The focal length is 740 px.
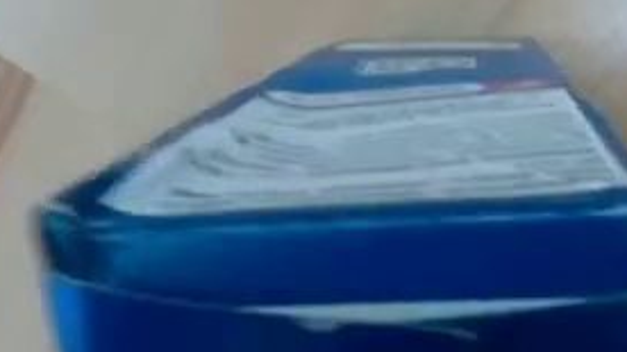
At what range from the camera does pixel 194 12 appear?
168 mm

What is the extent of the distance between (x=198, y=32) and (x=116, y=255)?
12.3 cm

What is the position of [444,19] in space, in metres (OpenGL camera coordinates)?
(0.028, 0.033, -0.157)

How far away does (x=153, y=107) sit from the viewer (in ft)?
0.574

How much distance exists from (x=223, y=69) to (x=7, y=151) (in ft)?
0.194

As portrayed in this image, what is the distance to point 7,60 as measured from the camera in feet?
0.589

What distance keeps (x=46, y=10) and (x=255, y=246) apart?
0.466 ft

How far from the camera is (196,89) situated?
0.564 ft

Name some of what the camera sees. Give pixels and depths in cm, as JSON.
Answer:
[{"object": "blue carton", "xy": [369, 339], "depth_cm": 4.9}]

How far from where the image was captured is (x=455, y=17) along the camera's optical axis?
0.513 feet

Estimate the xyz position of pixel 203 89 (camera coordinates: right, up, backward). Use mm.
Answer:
(-25, 19, -172)

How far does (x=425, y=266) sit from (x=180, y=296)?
1.7 centimetres

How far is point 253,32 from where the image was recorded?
0.166 meters

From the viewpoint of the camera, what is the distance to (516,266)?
5.0cm

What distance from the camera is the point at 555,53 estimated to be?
0.154m
